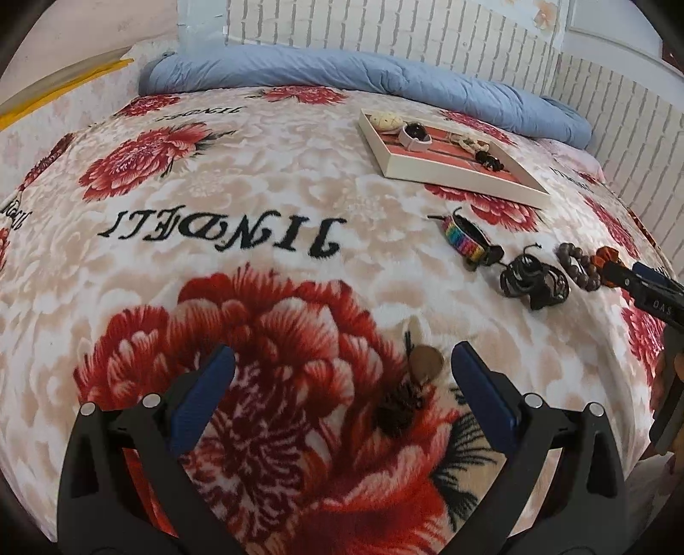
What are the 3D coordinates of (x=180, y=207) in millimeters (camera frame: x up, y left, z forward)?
(69, 172, 238)

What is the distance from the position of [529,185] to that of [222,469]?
59.7cm

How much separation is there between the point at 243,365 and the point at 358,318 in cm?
8.2

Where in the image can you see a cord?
(421, 367)

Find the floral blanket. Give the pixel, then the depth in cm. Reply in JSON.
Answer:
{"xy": [214, 239], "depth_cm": 21.4}

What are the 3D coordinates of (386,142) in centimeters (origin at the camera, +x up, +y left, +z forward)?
(22.5, -7.7, 41.6)

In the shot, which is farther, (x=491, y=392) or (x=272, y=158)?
(x=272, y=158)

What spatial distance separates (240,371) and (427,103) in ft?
3.273

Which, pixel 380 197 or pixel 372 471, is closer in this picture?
pixel 372 471

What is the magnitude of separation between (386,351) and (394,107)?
715 mm

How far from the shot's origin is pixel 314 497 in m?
0.094

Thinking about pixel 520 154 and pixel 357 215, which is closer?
pixel 357 215

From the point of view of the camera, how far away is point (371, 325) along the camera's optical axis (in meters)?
0.177

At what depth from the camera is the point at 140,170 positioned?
0.949ft

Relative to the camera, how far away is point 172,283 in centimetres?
17.5

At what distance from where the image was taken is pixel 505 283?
214 millimetres

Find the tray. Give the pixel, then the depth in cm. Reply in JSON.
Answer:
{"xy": [462, 175], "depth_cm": 32.3}

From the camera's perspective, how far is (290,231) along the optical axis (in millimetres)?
232

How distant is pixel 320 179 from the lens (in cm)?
30.0

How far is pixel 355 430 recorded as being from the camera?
0.124 m
